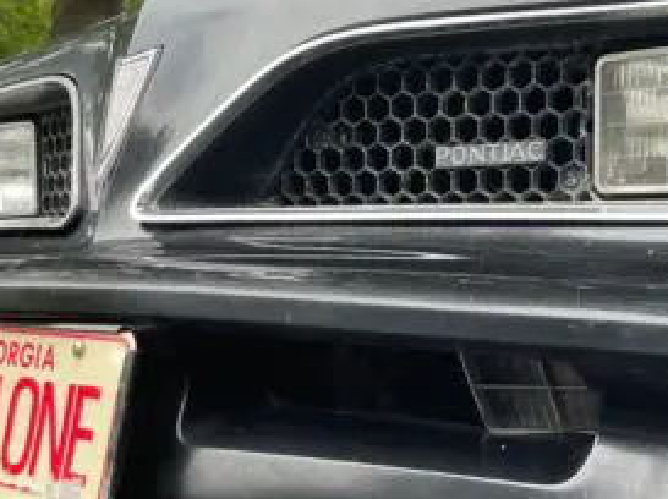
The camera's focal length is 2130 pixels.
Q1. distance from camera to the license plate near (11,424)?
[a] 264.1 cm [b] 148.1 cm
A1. [b]

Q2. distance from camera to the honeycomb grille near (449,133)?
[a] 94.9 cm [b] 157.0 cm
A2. [b]

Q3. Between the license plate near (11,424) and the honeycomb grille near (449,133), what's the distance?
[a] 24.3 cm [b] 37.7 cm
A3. [b]

